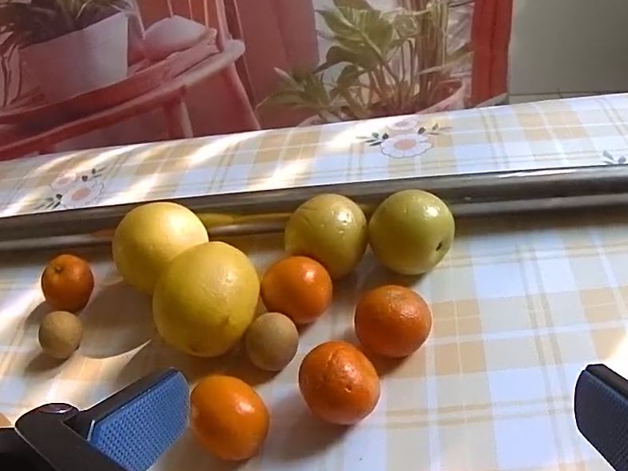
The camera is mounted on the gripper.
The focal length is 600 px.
The estimated width of the mandarin near (340, 391) is 3 cm.
Between the mandarin near (340, 391) and the long metal pole near (576, 188), the one lying at greater depth is the long metal pole.
Going straight from the long metal pole near (576, 188) to the mandarin near (340, 391) covers 19 cm.
